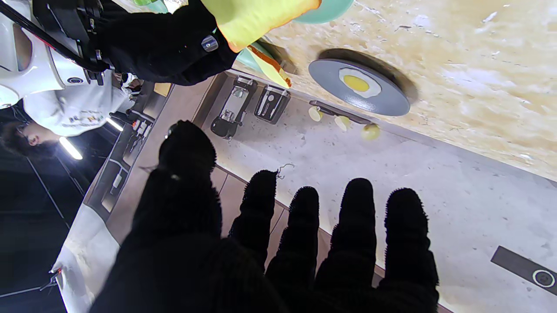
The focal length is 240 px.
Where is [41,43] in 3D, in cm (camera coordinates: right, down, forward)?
(-20.7, -10.3, 20.5)

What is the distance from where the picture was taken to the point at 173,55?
236mm

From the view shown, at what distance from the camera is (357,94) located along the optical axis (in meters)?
0.454

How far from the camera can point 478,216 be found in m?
0.491

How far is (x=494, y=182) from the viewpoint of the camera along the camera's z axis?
481 millimetres

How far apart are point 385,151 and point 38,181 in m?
4.209

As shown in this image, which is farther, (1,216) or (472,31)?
(1,216)

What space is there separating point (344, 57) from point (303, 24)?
0.078 m

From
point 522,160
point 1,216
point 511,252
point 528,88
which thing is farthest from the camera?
point 1,216

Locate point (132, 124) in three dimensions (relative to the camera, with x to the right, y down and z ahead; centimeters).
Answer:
(-61.5, -15.3, 101.0)

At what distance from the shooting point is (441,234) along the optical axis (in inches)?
20.42

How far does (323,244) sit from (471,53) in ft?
1.731

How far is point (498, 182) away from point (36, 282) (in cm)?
350.1

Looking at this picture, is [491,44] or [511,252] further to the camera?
[511,252]

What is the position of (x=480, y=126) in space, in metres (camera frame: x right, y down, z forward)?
(0.308, -0.051, 0.355)

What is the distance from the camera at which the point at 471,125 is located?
0.365m

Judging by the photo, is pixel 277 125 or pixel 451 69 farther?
pixel 277 125

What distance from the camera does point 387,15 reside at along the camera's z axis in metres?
0.229

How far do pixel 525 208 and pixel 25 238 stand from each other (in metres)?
3.824

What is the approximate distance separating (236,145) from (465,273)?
66.3 centimetres

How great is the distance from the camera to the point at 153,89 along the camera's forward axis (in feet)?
3.280

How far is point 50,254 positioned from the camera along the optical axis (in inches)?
99.38

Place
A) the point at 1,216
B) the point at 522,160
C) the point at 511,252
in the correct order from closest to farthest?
the point at 522,160, the point at 511,252, the point at 1,216
